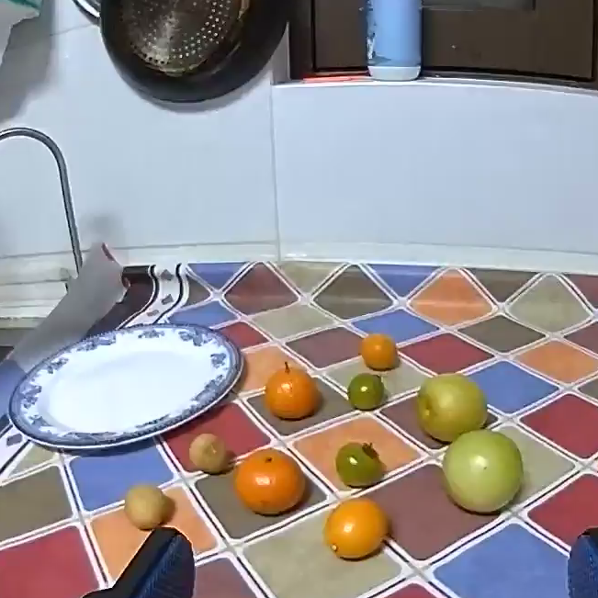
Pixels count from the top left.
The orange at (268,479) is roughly 4.3 cm across.
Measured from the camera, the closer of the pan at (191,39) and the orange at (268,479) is the orange.
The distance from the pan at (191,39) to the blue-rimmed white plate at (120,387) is 36.6 cm.
